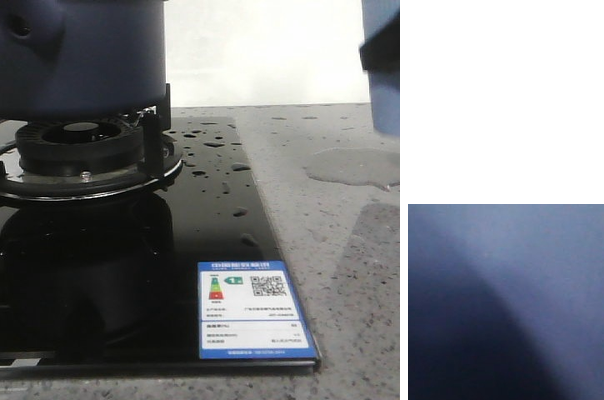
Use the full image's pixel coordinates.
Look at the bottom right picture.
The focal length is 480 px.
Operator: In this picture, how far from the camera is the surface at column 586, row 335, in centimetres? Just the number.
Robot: 12.5
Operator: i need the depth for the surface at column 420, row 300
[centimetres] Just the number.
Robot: 12.6
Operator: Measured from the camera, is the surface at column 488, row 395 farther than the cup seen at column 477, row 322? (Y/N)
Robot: Y.
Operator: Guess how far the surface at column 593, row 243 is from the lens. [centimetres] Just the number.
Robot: 12.0
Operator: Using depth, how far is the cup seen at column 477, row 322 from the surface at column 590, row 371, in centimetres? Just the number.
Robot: 3.4
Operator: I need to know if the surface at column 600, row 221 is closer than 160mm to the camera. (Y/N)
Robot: Y.
